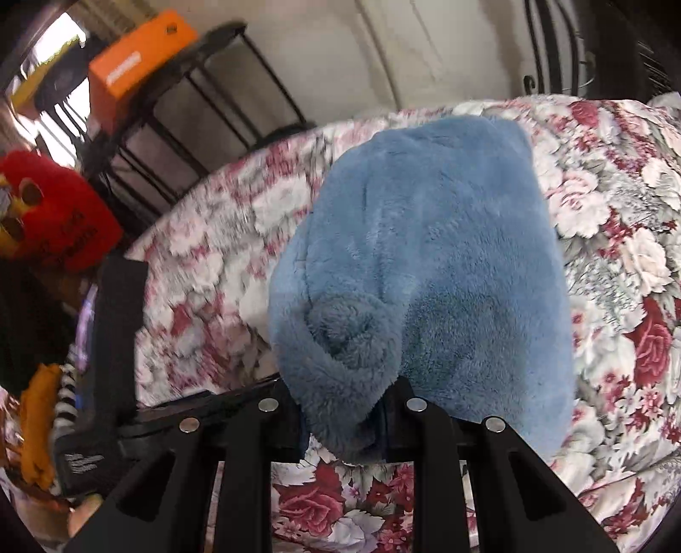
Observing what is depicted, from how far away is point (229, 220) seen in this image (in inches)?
15.00

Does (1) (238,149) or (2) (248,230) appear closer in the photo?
(2) (248,230)

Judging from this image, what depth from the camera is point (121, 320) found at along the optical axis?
0.09m

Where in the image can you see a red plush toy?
(55, 217)

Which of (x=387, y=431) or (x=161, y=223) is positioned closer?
(x=387, y=431)

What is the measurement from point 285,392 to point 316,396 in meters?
0.01

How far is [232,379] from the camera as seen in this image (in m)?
0.27

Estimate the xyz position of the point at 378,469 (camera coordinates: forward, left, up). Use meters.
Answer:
(0.168, -0.028, -0.140)

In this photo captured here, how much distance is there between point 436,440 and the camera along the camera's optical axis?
0.200ft

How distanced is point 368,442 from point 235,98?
0.97m

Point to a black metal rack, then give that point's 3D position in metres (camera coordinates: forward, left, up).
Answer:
(204,98), at (0.608, 0.455, 0.633)

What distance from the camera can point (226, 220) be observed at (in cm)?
38.4

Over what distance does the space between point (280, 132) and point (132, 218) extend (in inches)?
29.26

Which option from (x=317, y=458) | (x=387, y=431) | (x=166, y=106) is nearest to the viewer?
(x=387, y=431)

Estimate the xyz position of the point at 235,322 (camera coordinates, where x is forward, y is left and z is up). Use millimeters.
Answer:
(301, 131, -40)

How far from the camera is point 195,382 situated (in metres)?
0.28

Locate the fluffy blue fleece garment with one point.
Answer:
(426, 272)

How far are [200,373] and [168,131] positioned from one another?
96.4 cm

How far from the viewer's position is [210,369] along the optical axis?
0.29 metres

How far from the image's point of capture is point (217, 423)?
70 mm

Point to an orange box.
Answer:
[136,68]
